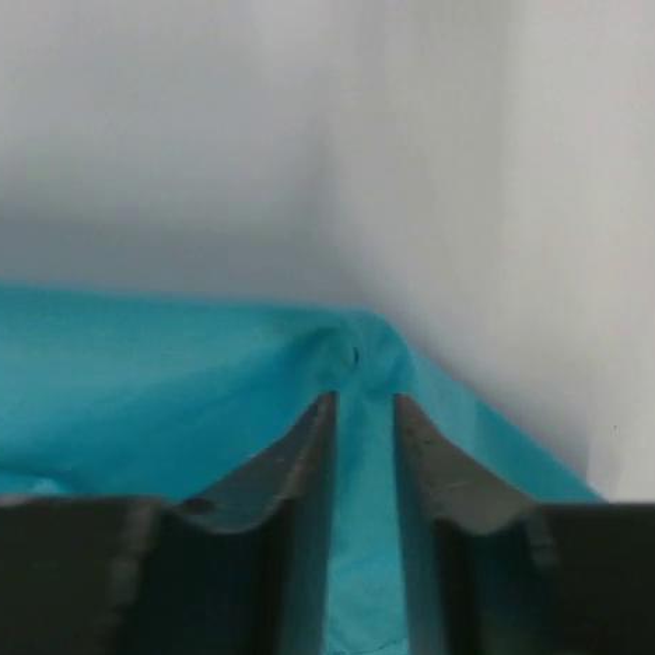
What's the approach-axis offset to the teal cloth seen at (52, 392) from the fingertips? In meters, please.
Something like 0.049 meters.
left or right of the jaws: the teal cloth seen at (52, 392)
Left!
